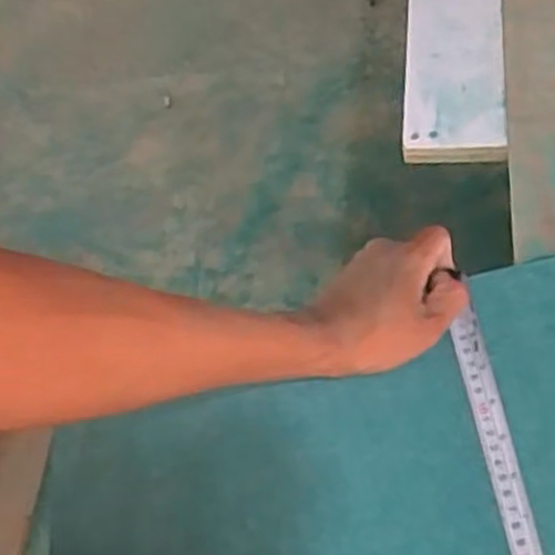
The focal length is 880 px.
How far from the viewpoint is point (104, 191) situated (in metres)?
1.78

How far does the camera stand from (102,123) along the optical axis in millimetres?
1810

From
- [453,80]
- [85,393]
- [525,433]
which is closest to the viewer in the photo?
[85,393]

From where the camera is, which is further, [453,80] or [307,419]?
[453,80]

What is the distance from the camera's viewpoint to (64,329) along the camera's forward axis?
0.41 meters

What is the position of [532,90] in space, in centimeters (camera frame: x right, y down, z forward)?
(20.8, -15.3, 69.0)

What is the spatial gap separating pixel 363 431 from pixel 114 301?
202 millimetres

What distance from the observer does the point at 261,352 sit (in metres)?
0.50

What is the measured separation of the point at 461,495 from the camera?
52.6 cm

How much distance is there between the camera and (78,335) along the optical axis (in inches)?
16.27

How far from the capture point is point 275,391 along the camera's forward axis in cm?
59.3

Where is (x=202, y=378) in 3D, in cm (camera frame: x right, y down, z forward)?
(-3.9, 5.4, 48.3)

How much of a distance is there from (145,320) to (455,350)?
0.22m

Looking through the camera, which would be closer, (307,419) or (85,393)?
(85,393)

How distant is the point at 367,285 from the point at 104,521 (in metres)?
0.22

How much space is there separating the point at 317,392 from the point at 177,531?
0.395 ft

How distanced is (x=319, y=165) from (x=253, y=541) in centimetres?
121.9

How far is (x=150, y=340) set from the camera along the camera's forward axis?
444 mm

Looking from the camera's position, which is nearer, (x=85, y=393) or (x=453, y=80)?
(x=85, y=393)

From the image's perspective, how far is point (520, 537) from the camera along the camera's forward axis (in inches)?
19.77

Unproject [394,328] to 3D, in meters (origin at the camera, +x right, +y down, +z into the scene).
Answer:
(0.074, 0.032, 0.547)

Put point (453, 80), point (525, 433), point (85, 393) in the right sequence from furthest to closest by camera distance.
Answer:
point (453, 80)
point (525, 433)
point (85, 393)

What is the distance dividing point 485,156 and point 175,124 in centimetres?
131.6
